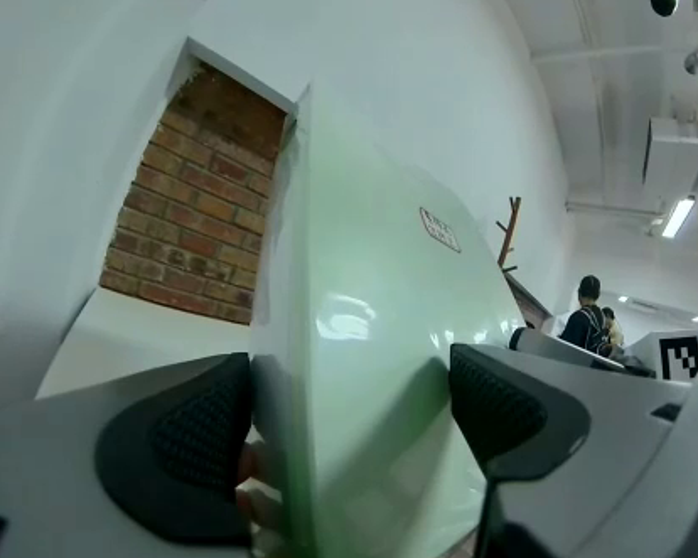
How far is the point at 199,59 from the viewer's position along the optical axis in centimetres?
46.8

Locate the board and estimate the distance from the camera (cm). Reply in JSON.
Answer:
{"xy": [370, 327], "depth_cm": 9.8}

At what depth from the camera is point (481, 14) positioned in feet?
2.777

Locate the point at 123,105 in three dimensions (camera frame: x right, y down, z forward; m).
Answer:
(-0.425, -0.300, 0.308)

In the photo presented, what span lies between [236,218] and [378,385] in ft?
2.366

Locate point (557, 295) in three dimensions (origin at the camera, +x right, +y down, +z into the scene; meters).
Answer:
(3.273, 0.392, 3.440)

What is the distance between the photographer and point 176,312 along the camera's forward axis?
25.39 inches

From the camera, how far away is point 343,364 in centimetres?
8.5

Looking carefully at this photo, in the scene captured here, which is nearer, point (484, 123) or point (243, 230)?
point (243, 230)

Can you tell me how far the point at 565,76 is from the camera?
1.307m

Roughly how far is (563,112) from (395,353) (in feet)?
9.951

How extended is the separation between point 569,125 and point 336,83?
8.990ft

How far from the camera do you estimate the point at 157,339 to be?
50.3 centimetres

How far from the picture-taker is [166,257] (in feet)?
1.996

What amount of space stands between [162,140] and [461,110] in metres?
1.155

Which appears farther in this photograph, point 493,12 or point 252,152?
point 493,12

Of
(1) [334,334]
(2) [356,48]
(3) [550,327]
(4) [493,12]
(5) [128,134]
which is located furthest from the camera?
(3) [550,327]

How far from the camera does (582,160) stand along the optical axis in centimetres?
212.8
